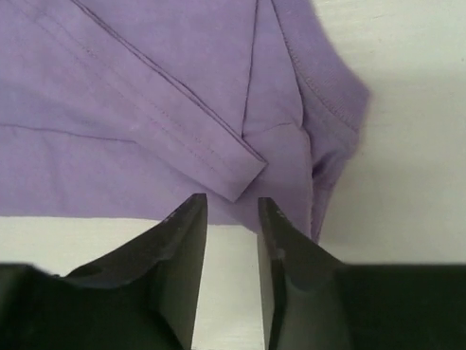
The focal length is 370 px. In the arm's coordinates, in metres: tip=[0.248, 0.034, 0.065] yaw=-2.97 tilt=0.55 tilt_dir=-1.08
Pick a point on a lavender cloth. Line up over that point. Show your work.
Lavender cloth: at (130, 71)
Where the gripper would land: (252, 161)
Gap right in the image ≈ -0.064 m
Gap up in the image ≈ 0.046 m
Image right, in the arm's axes = (cos(yaw), sin(yaw)) = (cos(-2.97), sin(-2.97)) = (-0.985, -0.171)
Image up, in the arm's axes = (-sin(yaw), cos(yaw)) = (0.171, -0.985)
Move = gap right * image right + gap up * image up = -0.064 * (-0.985, -0.171) + 0.046 * (0.171, -0.985) = (0.071, -0.034) m
Target = tip + move = (0.248, 0.034) + (0.071, -0.034) = (0.319, 0.000) m
Length of the move = sqrt(0.071^2 + (-0.034)^2) = 0.079 m
Lined up already (within 0.02 m)? 0.079 >= 0.02, so no
